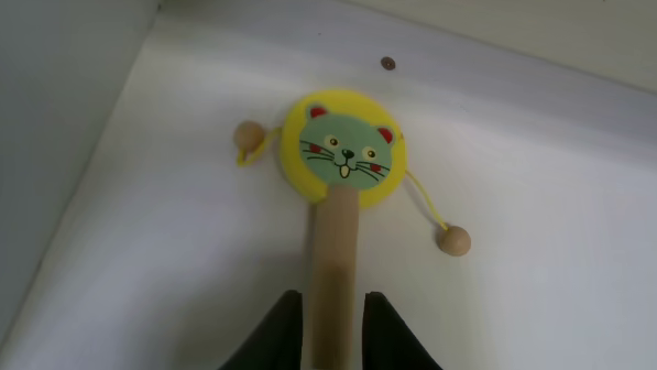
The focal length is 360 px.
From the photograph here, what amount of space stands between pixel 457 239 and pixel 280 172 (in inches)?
3.33

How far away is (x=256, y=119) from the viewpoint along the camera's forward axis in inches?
6.45

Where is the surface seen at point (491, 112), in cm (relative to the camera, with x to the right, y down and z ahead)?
(9.4, -4.1, 20.5)

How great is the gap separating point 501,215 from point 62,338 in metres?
0.184

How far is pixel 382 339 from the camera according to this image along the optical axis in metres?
0.073

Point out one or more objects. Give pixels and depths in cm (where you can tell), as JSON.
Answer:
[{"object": "rattle drum", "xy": [342, 159]}, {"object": "shelf", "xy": [555, 183], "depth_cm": 19.6}, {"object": "small round wooden bead", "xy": [455, 240], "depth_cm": 16.1}]

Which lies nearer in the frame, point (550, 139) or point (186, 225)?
point (186, 225)

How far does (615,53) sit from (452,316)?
0.596ft

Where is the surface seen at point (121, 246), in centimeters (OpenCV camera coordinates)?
(-7.3, 2.2, 12.7)

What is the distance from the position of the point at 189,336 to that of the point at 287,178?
7.0 centimetres

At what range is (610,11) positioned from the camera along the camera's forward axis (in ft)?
0.590

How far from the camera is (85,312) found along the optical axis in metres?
0.116

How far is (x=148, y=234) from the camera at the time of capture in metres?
0.132

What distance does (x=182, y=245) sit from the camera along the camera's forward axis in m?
0.133

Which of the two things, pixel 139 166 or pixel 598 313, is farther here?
pixel 598 313

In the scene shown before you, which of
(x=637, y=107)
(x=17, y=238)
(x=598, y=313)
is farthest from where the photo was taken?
(x=637, y=107)

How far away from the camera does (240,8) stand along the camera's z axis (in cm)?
18.7

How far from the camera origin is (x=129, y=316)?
11.9 cm
